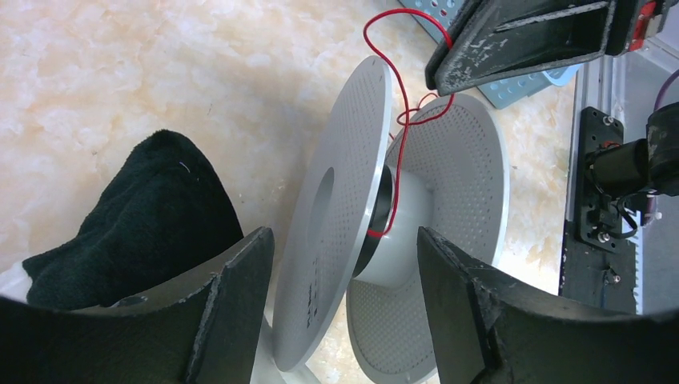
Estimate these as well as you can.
- If you stood in front of the camera looking at it, would the pale grey plastic spool at [456, 152] be on your right? Format: JSON
- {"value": "no"}
- Suppose you stand behind the camera facing the same way. Which shoulder, right or left, is the blue basket at [503, 92] closer to? Format: JSON
- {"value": "right"}
